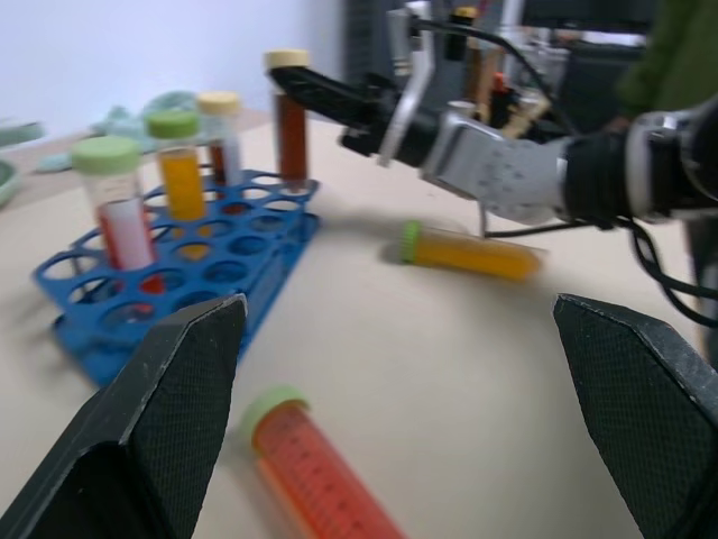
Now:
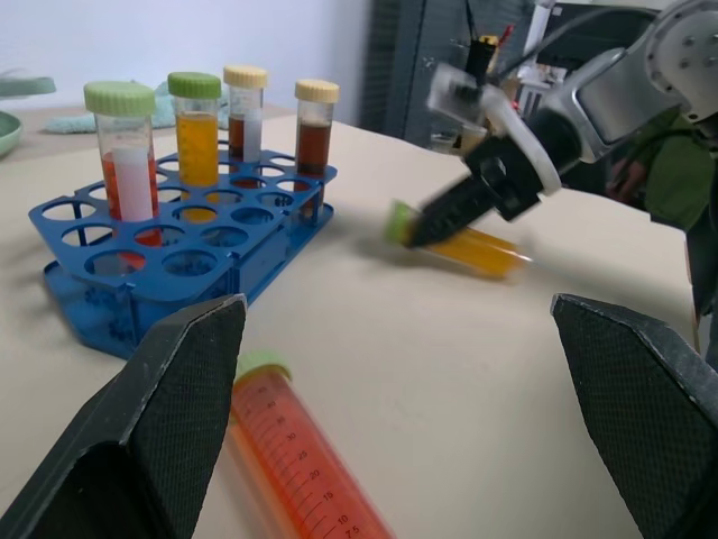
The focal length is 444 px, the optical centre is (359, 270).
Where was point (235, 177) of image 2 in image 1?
[222, 205]
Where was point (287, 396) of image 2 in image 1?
[309, 430]
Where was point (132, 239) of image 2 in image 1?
[137, 289]
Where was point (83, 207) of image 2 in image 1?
[82, 260]
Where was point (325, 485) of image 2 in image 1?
[353, 515]
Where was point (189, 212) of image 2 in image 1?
[185, 250]
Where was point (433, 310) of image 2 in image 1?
[435, 313]
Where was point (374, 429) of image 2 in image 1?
[391, 445]
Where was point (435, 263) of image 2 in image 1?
[431, 262]
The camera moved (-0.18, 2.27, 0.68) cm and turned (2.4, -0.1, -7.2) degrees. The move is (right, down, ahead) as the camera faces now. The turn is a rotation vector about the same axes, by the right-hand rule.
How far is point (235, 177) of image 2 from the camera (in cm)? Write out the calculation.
Match in image 1: (222, 205)
Lens distortion: small
Without the rotation = (222, 205) rotated by (-2.4, 0.1, 7.2) degrees = (232, 207)
Disparity in y = 207 - 177 = 30 px
Pixels from centre = 207 - 270 = -63 px
Depth = (focal length · move down - pixels from centre · move ahead) / disparity = (444 · 2.27 - (-63) · 0.68) / 30 = (1007.88 - (-42.84)) / 30 = 1050.72 / 30 = 35.0 cm
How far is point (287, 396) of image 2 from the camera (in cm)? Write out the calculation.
Match in image 1: (309, 430)
Lens distortion: small
Without the rotation = (309, 430) rotated by (-2.4, 0.1, 7.2) degrees = (288, 444)
Disparity in y = 444 - 396 = 48 px
Pixels from centre = 444 - 270 = 174 px
Depth = (focal length · move down - pixels from centre · move ahead) / disparity = (444 · 2.27 - 174 · 0.68) / 48 = (1007.88 - 118.32) / 48 = 889.56 / 48 = 18.5 cm
